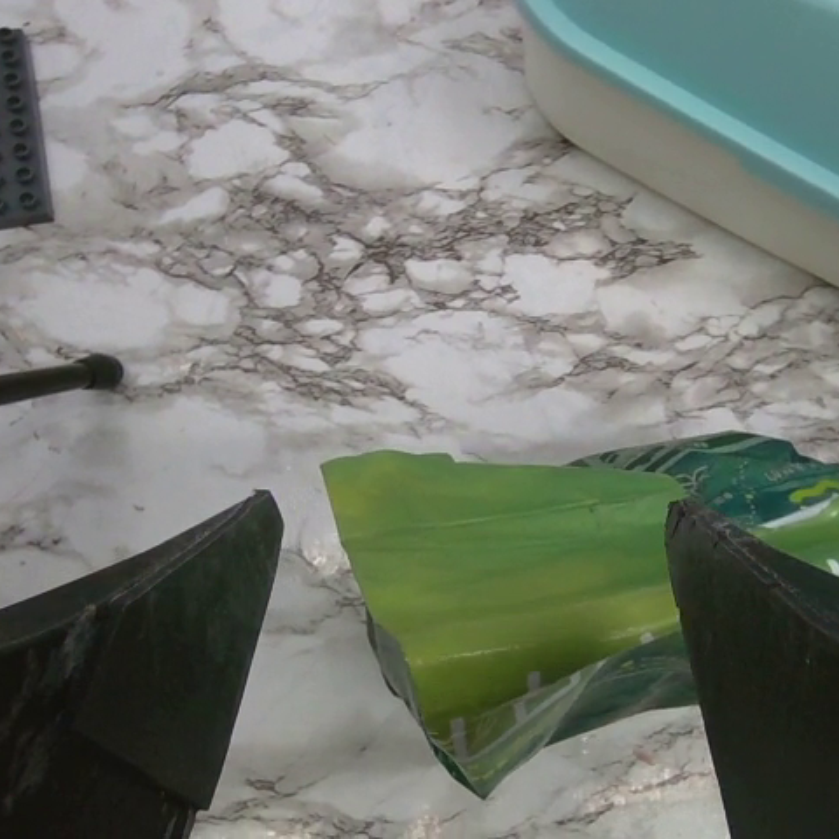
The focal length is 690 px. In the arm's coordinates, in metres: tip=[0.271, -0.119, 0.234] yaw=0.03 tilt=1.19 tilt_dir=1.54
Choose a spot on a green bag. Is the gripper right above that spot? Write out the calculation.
Green bag: at (523, 630)
Spot straight below the gripper: (449, 550)
Offset right in the picture: about 0.015 m
Offset up in the picture: about -0.024 m
Picture right, in the arm's axes = (cos(yaw), sin(yaw)) = (cos(0.03), sin(0.03)) = (1.000, 0.030)
Picture up, in the arm's axes = (-sin(yaw), cos(yaw)) = (-0.030, 1.000)
Move = offset right * picture right + offset up * picture up = 0.015 * (1.000, 0.030) + (-0.024) * (-0.030, 1.000) = (0.016, -0.024) m
Goal = tip + move = (0.271, -0.119) + (0.016, -0.024) = (0.287, -0.143) m
Distance to move = sqrt(0.016^2 + (-0.024)^2) = 0.029 m
Lined up (within 0.02 m)? 0.029 >= 0.02, so no
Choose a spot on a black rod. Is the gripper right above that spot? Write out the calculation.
Black rod: at (97, 371)
Spot straight below the gripper: (449, 550)
Offset right in the picture: about -0.170 m
Offset up in the picture: about 0.104 m
Picture right, in the arm's axes = (cos(yaw), sin(yaw)) = (cos(0.03), sin(0.03)) = (1.000, 0.030)
Picture up, in the arm's axes = (-sin(yaw), cos(yaw)) = (-0.030, 1.000)
Move = offset right * picture right + offset up * picture up = -0.170 * (1.000, 0.030) + 0.104 * (-0.030, 1.000) = (-0.173, 0.099) m
Goal = tip + move = (0.271, -0.119) + (-0.173, 0.099) = (0.098, -0.020) m
Distance to move = sqrt((-0.173)^2 + 0.099^2) = 0.199 m
Lined up (within 0.02 m)? 0.199 >= 0.02, so no
